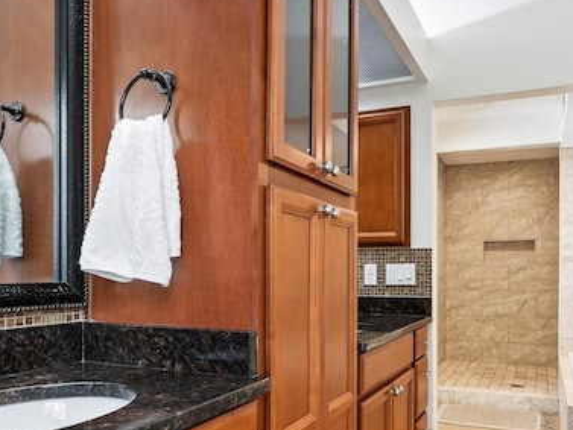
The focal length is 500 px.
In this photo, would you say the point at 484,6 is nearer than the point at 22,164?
No

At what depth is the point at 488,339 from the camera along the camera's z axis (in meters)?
4.90

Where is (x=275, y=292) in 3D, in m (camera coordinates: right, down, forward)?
(-0.02, 0.18, 1.11)

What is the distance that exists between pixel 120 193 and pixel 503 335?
4.68 metres

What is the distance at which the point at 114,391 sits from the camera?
101cm

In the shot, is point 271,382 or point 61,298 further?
point 61,298

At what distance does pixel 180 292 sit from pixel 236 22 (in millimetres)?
619

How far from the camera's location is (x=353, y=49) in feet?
5.72

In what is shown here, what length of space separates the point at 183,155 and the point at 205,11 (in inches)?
12.9

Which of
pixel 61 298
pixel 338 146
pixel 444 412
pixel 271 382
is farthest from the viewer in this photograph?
pixel 444 412

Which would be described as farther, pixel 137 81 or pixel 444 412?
pixel 444 412

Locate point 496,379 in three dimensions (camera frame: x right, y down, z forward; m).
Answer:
(1.87, 1.46, 4.15)

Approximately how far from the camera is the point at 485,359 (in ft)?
16.0

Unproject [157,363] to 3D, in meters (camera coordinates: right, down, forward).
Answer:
(-0.30, 0.35, 1.17)

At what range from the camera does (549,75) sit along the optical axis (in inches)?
93.0

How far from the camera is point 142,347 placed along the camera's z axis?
121 cm

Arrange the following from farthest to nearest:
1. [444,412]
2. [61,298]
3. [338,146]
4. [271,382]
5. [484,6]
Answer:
[444,412] > [484,6] > [338,146] > [61,298] > [271,382]

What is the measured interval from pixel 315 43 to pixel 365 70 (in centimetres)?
123

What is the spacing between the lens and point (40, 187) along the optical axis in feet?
4.26

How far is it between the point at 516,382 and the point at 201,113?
3.95m

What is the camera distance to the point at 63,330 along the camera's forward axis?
1250mm

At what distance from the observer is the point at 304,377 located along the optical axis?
4.02 feet

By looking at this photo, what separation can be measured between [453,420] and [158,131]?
313 centimetres
